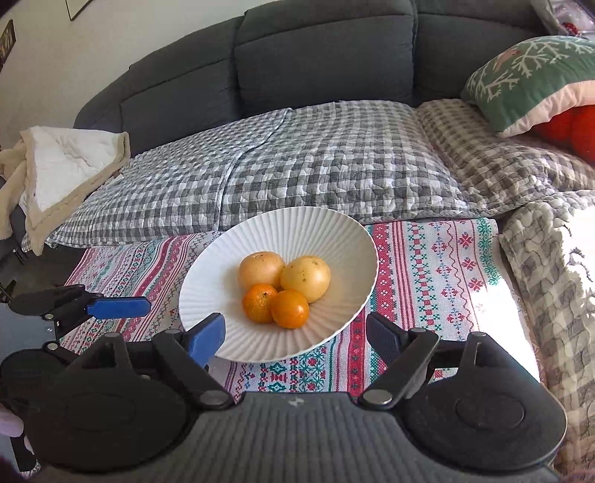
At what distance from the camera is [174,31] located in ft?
2.77

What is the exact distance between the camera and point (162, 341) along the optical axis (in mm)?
83

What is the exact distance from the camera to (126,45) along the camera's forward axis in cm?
88.9

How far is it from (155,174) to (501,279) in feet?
2.16

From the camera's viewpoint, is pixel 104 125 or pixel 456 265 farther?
pixel 104 125

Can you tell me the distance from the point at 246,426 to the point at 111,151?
128.0 centimetres

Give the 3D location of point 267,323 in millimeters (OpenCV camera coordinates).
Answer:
(-26, 68, 259)

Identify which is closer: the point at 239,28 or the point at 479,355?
the point at 479,355

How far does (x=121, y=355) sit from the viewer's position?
0.228ft

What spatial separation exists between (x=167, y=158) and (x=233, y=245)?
54.2 cm

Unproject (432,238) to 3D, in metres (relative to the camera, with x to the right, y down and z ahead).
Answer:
(0.149, -0.015, 0.275)

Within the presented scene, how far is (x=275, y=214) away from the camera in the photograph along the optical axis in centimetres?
35.6

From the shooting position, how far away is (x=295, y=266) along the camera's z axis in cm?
26.5

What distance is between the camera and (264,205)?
39.7cm

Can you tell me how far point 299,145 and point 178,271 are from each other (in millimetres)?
296

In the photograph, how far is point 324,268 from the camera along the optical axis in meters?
0.26

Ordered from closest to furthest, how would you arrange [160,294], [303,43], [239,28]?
[160,294], [303,43], [239,28]

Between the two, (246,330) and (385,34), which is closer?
(246,330)

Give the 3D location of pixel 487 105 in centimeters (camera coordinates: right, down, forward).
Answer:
(31.1, -23.7, 31.9)

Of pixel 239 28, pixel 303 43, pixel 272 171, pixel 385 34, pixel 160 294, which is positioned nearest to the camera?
pixel 160 294

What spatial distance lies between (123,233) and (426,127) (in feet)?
2.33

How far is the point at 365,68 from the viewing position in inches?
24.62

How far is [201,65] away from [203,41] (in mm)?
111
